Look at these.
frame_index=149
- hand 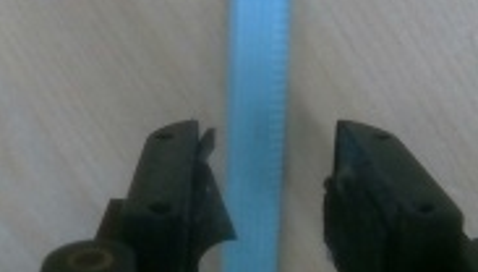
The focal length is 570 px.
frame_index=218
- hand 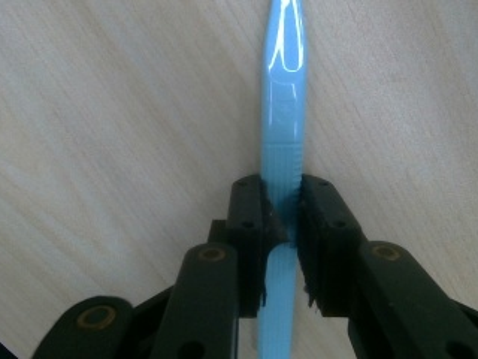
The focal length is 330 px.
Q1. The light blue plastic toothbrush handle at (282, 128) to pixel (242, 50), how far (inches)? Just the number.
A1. 1.2

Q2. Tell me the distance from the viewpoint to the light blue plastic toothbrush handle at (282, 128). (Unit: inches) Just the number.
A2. 3.3

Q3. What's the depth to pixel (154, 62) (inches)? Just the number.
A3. 3.9

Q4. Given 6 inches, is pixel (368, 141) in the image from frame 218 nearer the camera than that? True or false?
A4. true

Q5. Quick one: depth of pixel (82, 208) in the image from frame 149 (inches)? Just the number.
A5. 5.5

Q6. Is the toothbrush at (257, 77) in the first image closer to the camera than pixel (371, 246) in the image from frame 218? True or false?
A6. false

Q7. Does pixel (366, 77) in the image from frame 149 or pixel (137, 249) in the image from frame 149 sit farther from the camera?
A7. pixel (366, 77) in the image from frame 149

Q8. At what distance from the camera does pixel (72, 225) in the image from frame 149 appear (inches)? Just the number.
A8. 5.6

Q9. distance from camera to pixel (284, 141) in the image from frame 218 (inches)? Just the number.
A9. 3.3

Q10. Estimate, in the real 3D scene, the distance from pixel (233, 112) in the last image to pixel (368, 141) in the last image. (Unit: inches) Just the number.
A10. 1.8

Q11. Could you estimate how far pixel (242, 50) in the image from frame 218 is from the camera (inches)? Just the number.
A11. 3.8

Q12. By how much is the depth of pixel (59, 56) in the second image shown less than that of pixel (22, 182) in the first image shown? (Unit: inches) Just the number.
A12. 1.6

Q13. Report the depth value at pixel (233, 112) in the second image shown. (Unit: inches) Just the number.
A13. 4.1

